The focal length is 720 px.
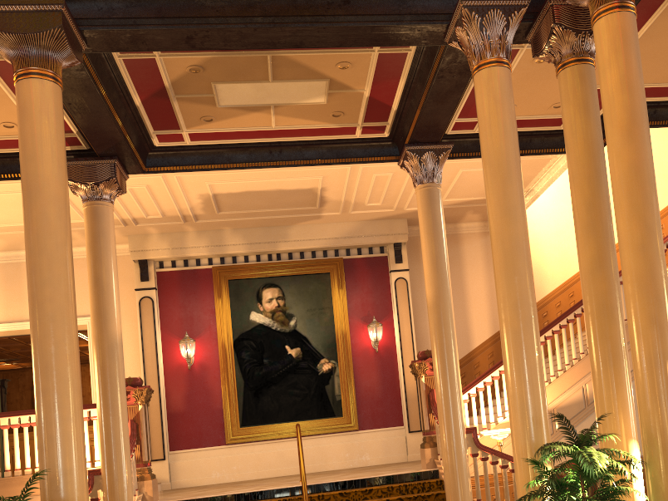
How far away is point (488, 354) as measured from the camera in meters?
14.6

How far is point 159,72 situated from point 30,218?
2737mm

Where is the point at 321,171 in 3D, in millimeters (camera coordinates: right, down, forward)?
(-185, -1201, 11829)

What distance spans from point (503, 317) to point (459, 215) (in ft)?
27.9

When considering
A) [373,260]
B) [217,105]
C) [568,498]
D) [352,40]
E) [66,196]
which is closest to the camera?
[568,498]

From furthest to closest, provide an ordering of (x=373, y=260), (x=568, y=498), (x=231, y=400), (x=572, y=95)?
1. (x=373, y=260)
2. (x=231, y=400)
3. (x=572, y=95)
4. (x=568, y=498)

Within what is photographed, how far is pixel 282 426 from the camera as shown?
45.1 feet

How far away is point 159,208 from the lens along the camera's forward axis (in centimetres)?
1285

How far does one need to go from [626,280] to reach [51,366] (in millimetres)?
4652

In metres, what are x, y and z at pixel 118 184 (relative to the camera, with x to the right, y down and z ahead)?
(-2.69, -0.78, 9.71)

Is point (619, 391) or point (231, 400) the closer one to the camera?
point (619, 391)

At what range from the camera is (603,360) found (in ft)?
20.5

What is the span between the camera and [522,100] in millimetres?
9621

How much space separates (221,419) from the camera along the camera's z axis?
13.8 metres

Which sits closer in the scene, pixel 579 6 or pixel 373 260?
pixel 579 6

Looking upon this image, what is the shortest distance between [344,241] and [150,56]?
6928mm

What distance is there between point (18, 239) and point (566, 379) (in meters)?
9.98

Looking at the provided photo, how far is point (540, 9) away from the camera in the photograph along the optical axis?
279 inches

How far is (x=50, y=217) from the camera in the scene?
6277 millimetres

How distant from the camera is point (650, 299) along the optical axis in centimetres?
552

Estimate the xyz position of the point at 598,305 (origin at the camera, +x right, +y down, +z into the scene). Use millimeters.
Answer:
(2398, 476, 6367)

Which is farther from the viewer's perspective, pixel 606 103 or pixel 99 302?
pixel 99 302

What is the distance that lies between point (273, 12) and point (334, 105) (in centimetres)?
240
